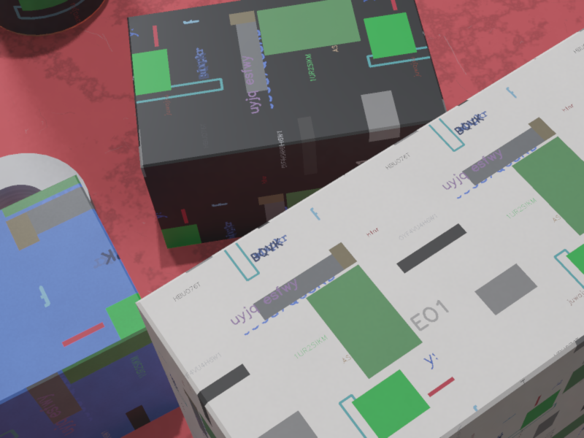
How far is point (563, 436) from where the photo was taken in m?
0.273

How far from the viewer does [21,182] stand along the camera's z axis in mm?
437

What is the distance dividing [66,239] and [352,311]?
7.03 inches

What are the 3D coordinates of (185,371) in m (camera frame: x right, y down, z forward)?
(-0.021, 0.030, 0.198)

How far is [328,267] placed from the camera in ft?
0.682

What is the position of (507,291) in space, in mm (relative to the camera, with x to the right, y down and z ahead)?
(43, 15, 203)

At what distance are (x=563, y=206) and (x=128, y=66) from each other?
319 mm

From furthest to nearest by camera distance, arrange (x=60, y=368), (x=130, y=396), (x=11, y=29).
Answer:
(x=11, y=29) → (x=130, y=396) → (x=60, y=368)

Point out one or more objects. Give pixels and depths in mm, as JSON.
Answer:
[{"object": "box", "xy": [270, 104], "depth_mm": 394}]

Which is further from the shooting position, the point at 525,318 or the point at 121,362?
the point at 121,362

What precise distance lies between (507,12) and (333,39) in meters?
0.128

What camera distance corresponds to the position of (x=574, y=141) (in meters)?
0.220

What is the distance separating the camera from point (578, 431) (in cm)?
28.3

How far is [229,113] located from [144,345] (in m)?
0.100

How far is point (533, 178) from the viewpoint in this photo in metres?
0.216

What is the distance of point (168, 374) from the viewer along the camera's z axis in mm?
235

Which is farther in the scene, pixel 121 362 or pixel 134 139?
pixel 134 139

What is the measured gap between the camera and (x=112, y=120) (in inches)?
18.71
